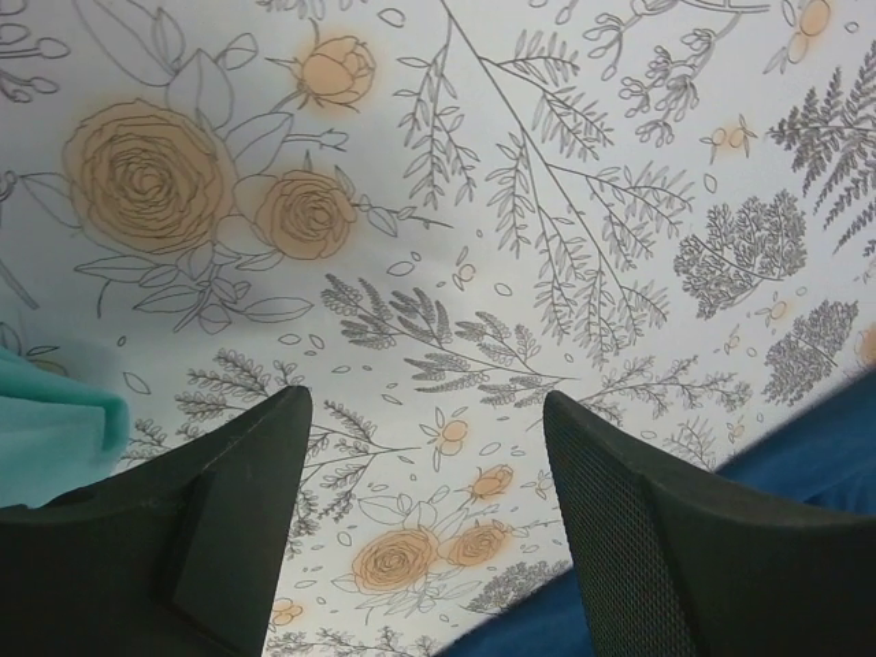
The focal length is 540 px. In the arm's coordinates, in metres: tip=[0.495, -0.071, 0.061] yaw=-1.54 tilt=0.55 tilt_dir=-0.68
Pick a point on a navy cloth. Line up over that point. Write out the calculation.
Navy cloth: pixel (816, 461)
Where the gripper would land: (379, 337)
Offset right in the image ≈ 0.257 m
Offset up in the image ≈ -0.123 m
Image right, in the arm's axes = (cos(yaw), sin(yaw)) = (cos(-1.54), sin(-1.54)) = (0.031, -1.000)
Image up, in the arm's axes = (-sin(yaw), cos(yaw)) = (1.000, 0.031)
Move = offset right × image right + offset up × image up = 0.257 × (0.031, -1.000) + (-0.123) × (1.000, 0.031) = (-0.115, -0.261) m
Target = tip + move = (0.495, -0.071) + (-0.115, -0.261) = (0.380, -0.332) m
Distance to move = √((-0.115)² + (-0.261)²) = 0.285 m
Lined up already (within 0.02 m)? 0.285 ≥ 0.02, so no
